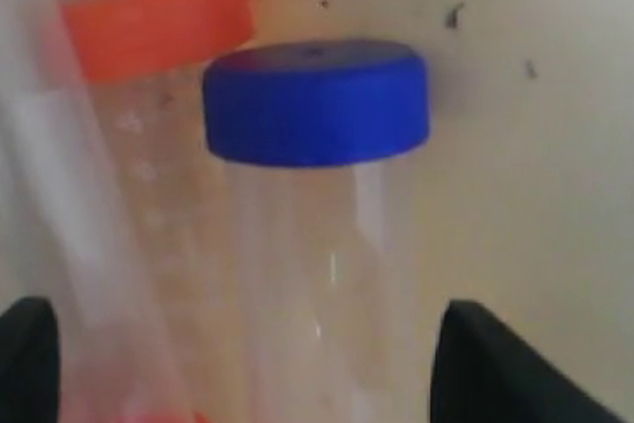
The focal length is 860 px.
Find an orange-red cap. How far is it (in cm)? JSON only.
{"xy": [178, 20], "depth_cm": 13.5}
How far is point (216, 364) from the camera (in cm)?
16.9
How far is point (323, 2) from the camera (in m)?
0.14
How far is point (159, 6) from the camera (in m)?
0.13
